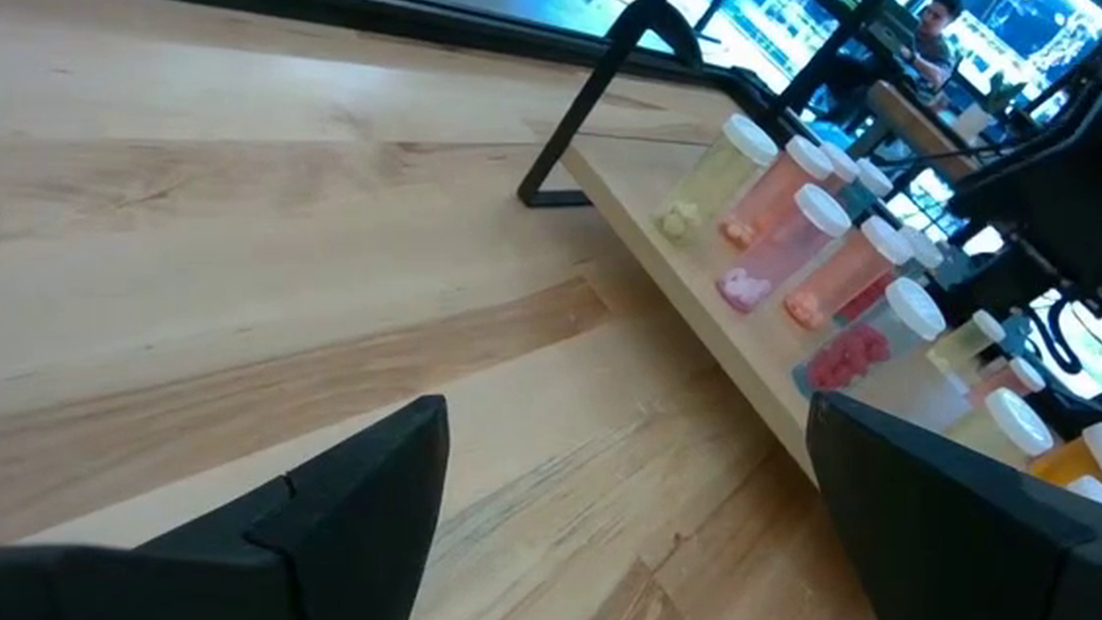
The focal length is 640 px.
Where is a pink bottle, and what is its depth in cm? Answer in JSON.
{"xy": [813, 221], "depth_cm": 26.7}
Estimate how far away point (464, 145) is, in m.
0.343
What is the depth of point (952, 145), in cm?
163.0
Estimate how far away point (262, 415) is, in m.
0.188
